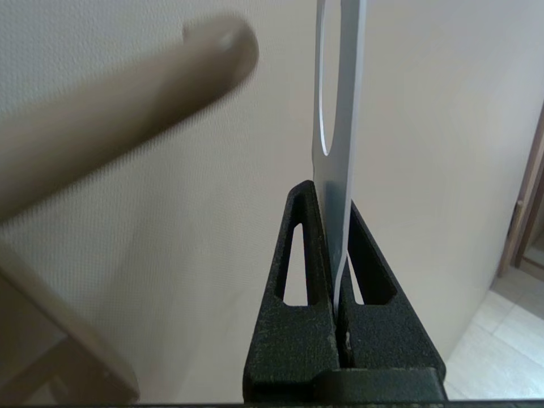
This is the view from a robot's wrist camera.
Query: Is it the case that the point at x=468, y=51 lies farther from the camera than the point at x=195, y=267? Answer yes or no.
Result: yes
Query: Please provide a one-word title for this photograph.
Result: Gripper
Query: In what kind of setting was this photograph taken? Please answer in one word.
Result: Indoors
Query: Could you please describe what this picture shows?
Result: A black gripper holds a thin, pale, flat object with an elongated opening in front of a light-coloured wall, with a rounded beige bar at the upper left.
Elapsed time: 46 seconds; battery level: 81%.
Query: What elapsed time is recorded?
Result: The recorded elapsed time is 46 seconds.
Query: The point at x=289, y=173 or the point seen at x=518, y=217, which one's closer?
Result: point at x=289, y=173
